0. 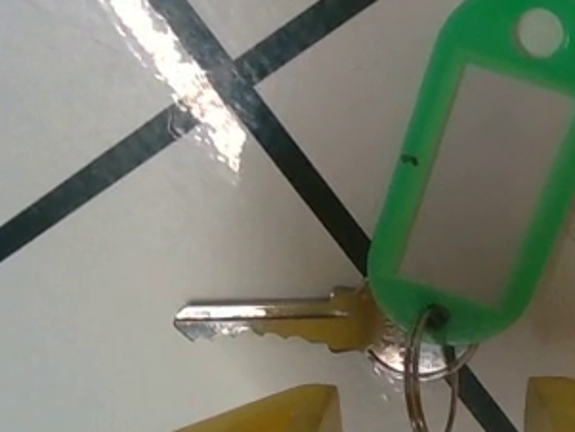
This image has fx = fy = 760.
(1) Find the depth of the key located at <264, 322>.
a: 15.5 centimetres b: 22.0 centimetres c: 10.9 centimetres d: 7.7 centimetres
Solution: c
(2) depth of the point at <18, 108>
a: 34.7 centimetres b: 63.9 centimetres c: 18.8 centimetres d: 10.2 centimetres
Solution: d
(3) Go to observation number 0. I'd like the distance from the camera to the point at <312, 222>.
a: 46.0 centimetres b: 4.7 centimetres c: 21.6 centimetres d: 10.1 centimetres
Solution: d
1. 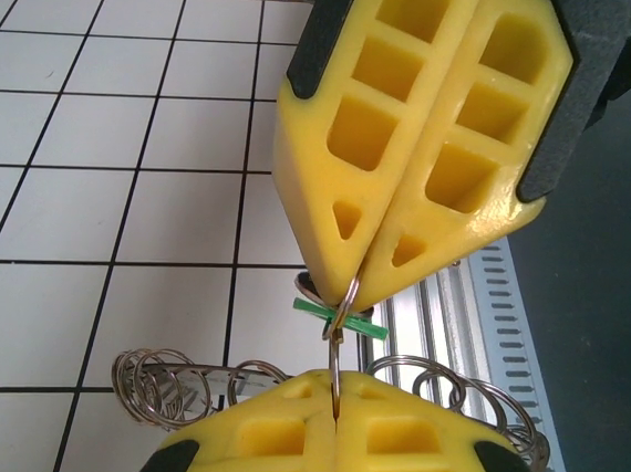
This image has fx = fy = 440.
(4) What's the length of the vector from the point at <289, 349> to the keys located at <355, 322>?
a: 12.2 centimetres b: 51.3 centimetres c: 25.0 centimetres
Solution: c
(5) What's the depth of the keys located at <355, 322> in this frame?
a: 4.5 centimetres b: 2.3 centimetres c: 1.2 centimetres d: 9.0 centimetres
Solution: d
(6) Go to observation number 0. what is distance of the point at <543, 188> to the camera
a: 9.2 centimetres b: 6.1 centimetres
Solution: a
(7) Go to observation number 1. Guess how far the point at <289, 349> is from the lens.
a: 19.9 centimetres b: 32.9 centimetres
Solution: b
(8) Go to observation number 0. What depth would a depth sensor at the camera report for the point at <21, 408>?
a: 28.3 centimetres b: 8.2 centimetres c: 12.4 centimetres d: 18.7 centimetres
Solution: c
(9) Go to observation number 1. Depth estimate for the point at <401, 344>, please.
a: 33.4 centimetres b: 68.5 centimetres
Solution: a
